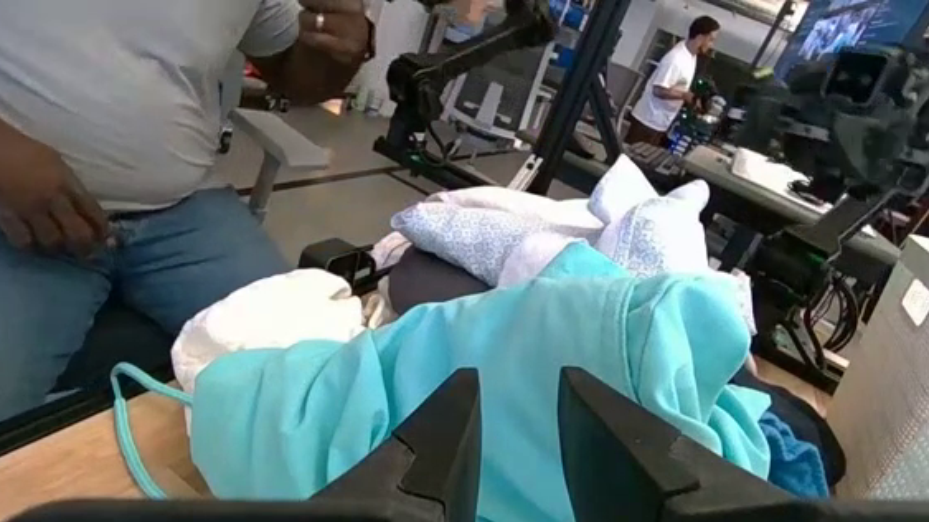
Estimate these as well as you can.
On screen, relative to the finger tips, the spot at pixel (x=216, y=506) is lower.
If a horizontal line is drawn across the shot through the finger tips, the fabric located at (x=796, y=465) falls below it.
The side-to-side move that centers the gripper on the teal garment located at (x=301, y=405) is 9 centimeters to the left.
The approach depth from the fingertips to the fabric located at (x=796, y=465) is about 17 centimeters.
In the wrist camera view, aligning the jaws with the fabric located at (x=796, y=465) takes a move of 19 centimeters to the right and 15 centimeters down.
